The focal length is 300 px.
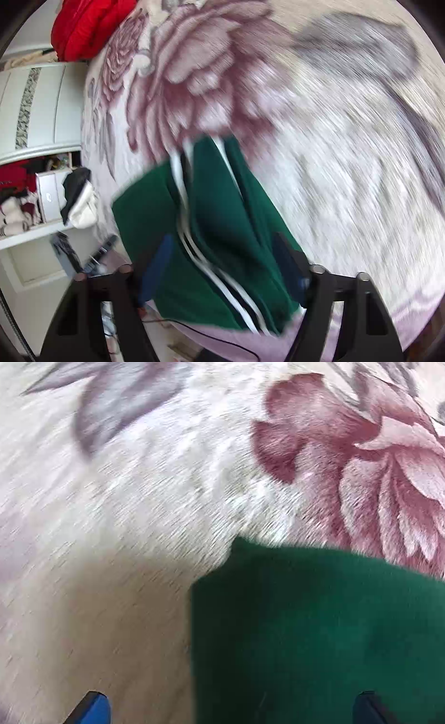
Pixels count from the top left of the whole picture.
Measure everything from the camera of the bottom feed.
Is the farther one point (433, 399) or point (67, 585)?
point (433, 399)

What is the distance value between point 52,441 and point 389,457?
1.182ft

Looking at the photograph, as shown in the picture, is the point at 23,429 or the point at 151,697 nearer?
the point at 151,697

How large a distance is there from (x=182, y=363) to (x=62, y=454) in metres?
0.177

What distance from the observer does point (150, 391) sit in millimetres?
277

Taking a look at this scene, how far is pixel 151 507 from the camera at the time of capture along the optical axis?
0.742 feet

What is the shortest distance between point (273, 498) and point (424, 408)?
0.418 meters

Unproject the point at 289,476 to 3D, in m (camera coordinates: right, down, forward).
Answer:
(0.059, -0.061, 0.259)

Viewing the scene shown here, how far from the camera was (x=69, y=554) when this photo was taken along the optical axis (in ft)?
0.668

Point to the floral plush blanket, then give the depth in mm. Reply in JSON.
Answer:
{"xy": [74, 511], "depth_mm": 216}

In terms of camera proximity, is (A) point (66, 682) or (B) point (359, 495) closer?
(A) point (66, 682)

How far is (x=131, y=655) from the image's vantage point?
18.5 cm

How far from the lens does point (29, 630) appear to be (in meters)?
0.179

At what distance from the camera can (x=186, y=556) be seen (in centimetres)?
21.6

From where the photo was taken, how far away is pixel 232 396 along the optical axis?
0.957 feet

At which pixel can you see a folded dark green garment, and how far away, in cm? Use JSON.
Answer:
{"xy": [343, 674], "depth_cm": 10.5}

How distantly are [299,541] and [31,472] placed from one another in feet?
0.796

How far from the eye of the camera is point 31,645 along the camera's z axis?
175mm

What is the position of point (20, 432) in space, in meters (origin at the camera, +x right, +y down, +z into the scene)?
(-0.206, -0.130, 0.243)
